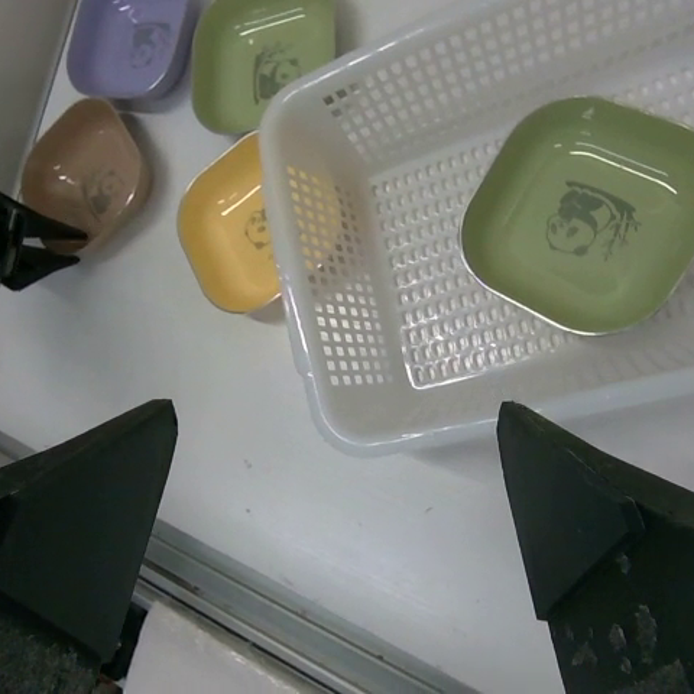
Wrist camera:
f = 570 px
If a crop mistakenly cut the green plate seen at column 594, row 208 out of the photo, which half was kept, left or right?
left
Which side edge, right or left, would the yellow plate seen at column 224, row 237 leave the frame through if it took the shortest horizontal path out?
left
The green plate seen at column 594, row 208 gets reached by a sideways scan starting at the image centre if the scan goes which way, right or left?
right
